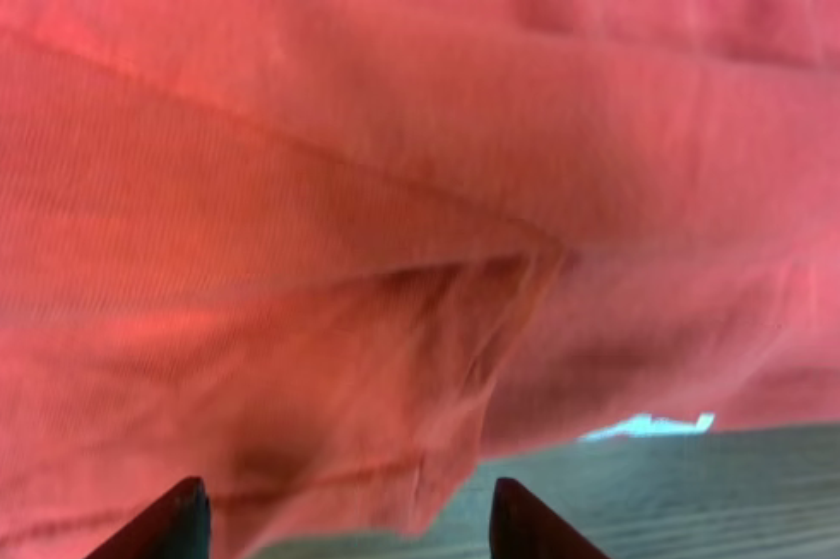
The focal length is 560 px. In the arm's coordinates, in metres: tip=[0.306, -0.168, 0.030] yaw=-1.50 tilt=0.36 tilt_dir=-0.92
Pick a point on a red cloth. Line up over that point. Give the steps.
Red cloth: at (204, 224)
Spot straight below the gripper: (311, 430)
Error right in the image ~ -0.020 m
Error up in the image ~ 0.046 m
Image right, in the arm's axes = (cos(yaw), sin(yaw)) = (cos(-1.50), sin(-1.50)) = (0.071, -0.997)
Image up, in the arm's axes = (-sin(yaw), cos(yaw)) = (0.997, 0.071)
Move = error right * image right + error up * image up = -0.020 * (0.071, -0.997) + 0.046 * (0.997, 0.071) = (0.044, 0.023) m
New position = tip + move = (0.306, -0.168) + (0.044, 0.023) = (0.350, -0.145) m
Distance to move = sqrt(0.044**2 + 0.023**2) = 0.050 m
Lined up before the move (within 0.02 m)? 0.050 >= 0.02, so no
